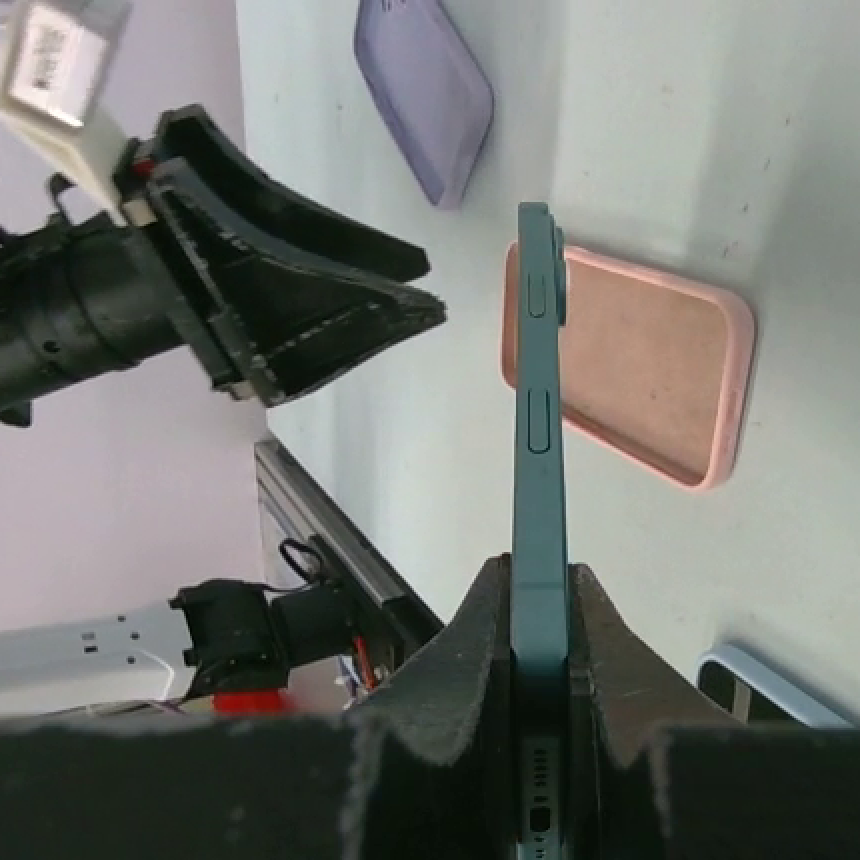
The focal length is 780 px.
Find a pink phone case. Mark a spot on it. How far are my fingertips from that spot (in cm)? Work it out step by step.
Where the fingertips would meet: pixel (539, 555), depth ~ 14.9 cm
Pink phone case: pixel (655, 345), depth ~ 32.0 cm
Forward = object depth - fingertip depth = 32.0 - 14.9 = 17.1 cm
Right of the fingertips ~ 4.6 cm
Down from the fingertips ~ -6.6 cm
Straight-line distance = sqrt(forward**2 + right**2 + down**2) = sqrt(17.1**2 + 4.6**2 + (-6.6)**2) = 18.9 cm
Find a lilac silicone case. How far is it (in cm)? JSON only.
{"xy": [433, 95], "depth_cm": 42.9}
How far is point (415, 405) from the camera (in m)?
0.52
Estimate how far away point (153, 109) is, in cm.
72.9
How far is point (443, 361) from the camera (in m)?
0.48
